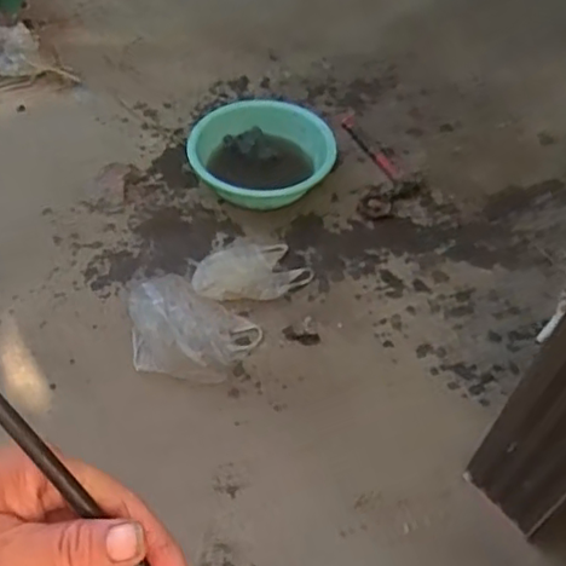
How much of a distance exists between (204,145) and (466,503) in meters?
1.066

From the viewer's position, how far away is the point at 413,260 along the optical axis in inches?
70.07

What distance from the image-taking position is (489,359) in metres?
1.592

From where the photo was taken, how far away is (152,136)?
6.885ft

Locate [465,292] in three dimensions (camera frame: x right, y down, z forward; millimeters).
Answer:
(397, 24, 1732)

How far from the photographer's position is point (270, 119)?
1.991m

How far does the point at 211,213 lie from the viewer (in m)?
1.876

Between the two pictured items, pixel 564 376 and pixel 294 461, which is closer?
pixel 564 376

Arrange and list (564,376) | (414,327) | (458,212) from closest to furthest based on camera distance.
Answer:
1. (564,376)
2. (414,327)
3. (458,212)

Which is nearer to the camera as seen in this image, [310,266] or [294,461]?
[294,461]

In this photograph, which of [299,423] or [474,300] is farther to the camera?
[474,300]

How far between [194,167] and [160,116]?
33.8 centimetres

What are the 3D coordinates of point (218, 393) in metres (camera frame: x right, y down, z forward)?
(-0.138, 0.228, 1.500)

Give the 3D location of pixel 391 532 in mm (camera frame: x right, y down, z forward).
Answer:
(186, 445, 1325)

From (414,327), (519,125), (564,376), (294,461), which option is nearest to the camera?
(564,376)

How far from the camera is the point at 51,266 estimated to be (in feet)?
5.702

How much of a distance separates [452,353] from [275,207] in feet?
1.779

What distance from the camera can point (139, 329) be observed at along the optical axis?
1.499m

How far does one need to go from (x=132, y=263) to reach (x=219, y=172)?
34.7 cm

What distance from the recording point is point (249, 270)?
66.61 inches

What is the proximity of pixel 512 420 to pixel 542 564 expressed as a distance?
27.5 cm

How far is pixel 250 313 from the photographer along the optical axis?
1.628m

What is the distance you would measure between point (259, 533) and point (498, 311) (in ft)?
2.465
